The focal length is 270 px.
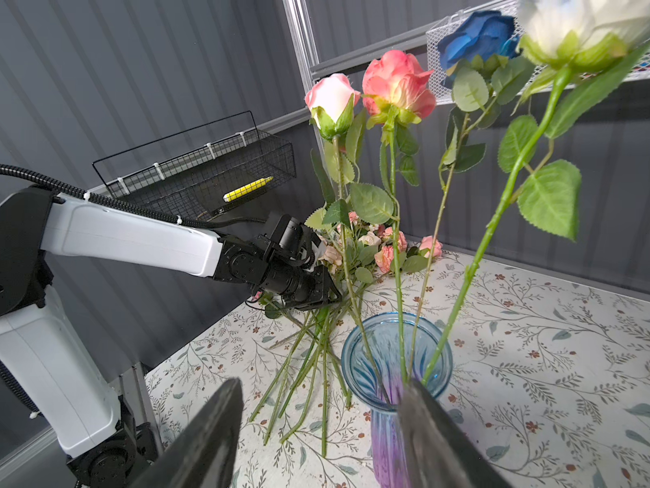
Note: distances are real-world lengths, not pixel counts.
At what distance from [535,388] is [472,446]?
1.513 ft

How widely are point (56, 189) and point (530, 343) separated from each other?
0.683 m

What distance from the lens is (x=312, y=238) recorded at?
1.708 feet

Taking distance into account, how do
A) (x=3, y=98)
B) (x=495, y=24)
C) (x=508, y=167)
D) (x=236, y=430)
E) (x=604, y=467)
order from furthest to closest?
1. (x=3, y=98)
2. (x=604, y=467)
3. (x=495, y=24)
4. (x=508, y=167)
5. (x=236, y=430)

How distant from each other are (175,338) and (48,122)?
0.514 m

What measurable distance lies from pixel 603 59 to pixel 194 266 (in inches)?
16.17

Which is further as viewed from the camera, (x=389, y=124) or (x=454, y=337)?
(x=454, y=337)

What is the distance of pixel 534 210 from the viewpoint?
168 millimetres

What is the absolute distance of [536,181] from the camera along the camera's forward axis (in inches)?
6.85

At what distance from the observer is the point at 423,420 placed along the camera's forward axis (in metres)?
0.076

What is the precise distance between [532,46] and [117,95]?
0.686 m

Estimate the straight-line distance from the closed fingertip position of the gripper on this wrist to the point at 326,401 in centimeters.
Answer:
41.8

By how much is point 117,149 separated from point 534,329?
0.861m

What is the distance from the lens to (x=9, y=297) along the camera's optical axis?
0.849 ft

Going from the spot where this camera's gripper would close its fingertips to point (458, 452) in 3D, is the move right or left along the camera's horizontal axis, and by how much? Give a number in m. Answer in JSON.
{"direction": "right", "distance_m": 0.032}

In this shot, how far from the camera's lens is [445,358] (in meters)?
0.246

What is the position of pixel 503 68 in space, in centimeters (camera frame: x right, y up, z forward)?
(16.5, 15.1, 25.1)

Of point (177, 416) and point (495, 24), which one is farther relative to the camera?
point (177, 416)

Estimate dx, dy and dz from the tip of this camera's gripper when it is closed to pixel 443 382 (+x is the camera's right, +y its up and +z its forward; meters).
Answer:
(0.099, -0.057, 0.131)

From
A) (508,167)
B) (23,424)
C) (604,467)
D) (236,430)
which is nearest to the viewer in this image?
(236,430)

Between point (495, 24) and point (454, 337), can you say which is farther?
point (454, 337)

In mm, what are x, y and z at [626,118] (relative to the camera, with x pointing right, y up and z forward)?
(451, 176, 411)

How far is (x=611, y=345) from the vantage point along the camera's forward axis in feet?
1.395

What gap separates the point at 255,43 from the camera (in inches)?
27.23

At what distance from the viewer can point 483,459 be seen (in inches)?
2.43

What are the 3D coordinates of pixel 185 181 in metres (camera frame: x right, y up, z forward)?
(-0.332, 0.139, 0.642)

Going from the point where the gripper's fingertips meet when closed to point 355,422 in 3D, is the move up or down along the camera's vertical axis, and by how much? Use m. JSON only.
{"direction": "down", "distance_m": 0.212}
